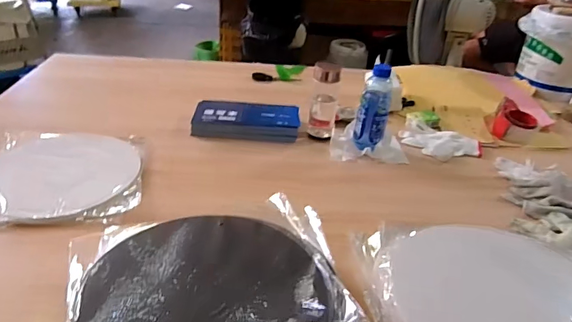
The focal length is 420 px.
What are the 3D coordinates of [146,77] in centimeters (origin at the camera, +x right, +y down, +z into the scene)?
(-45.0, -26.9, 133.9)

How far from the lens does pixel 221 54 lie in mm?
2827

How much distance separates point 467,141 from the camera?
3.452ft

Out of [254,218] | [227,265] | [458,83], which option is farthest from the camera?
[458,83]

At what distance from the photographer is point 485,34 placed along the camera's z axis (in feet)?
8.431

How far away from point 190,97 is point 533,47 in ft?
3.698

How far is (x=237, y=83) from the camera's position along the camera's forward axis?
1357 mm

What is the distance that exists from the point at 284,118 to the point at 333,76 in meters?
0.156

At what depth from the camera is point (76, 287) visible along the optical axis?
500 mm

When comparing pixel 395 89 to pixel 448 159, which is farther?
pixel 395 89

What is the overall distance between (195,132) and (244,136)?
11.8 cm

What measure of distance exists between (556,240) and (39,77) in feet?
4.525

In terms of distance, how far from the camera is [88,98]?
1306mm

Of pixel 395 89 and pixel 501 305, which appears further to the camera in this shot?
pixel 395 89

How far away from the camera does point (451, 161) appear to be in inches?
39.22

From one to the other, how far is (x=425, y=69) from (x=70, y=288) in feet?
4.355

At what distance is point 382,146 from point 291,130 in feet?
0.717

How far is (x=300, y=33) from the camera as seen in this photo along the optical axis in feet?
7.646

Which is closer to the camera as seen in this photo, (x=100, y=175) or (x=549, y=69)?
(x=100, y=175)

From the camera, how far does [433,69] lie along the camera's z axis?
1.468m

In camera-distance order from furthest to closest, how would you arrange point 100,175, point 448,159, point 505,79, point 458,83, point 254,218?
point 505,79 > point 458,83 > point 448,159 > point 100,175 > point 254,218

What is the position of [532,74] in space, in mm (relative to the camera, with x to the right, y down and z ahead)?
(810, -283, 1409)

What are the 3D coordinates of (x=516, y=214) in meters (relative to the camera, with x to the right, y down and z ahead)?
(0.455, 0.107, 0.840)
